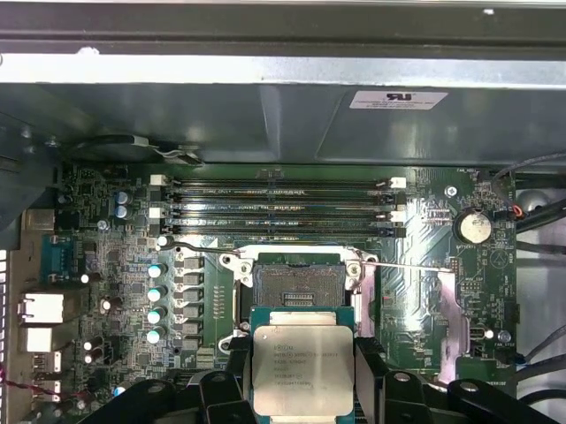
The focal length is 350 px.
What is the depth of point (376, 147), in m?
0.19
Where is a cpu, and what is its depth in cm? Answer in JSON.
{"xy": [302, 366], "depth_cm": 14.4}
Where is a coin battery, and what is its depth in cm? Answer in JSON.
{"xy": [472, 226], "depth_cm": 22.5}
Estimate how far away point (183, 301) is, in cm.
22.9
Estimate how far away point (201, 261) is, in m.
0.23
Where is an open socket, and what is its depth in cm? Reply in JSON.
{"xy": [299, 284], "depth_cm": 22.7}
